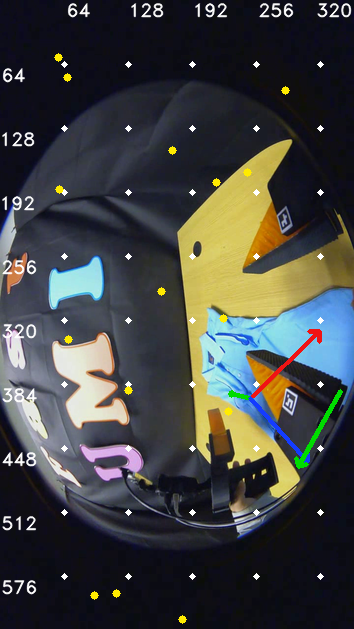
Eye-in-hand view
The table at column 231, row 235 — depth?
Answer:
344 millimeters
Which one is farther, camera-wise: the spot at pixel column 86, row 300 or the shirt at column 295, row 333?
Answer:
the spot at pixel column 86, row 300
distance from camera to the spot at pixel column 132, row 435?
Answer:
449 millimeters
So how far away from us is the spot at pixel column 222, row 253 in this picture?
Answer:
389 millimeters
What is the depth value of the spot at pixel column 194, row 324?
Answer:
581 millimeters
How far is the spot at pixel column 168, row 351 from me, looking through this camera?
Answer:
596 millimeters
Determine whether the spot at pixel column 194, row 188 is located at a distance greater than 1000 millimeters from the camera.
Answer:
no
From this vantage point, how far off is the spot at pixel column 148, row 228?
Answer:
612 millimeters
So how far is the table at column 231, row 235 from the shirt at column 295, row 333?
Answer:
285 millimeters
